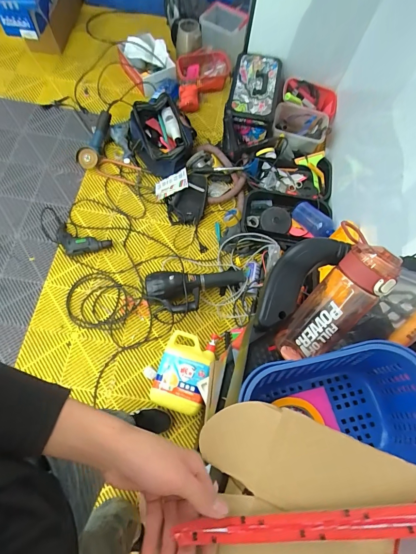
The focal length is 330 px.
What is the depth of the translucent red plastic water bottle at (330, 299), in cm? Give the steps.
Endpoints: (360, 230), (285, 360)
Actual span ≈ 21.2 cm
Span in the image = √((360 - 285)² + (360 - 230)²) = 150 px
Distance = focal length × actual span / span in the image = 330 × 21.2 / 150 = 46.6 cm
